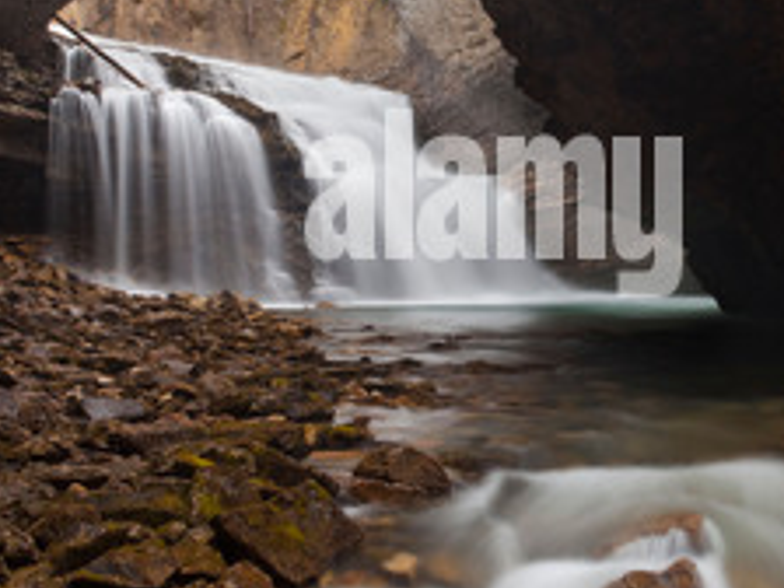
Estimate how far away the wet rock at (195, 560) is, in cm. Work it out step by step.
Endpoints: (170, 557), (223, 557)
Actual size ≈ 21.3 cm
Size in pixels = 223 − 170 = 53 px
Focal length ≈ 810 px
Distance from the camera = focal length × actual size / size in pixels = 810 × 21.3 / 53 = 325.5 cm
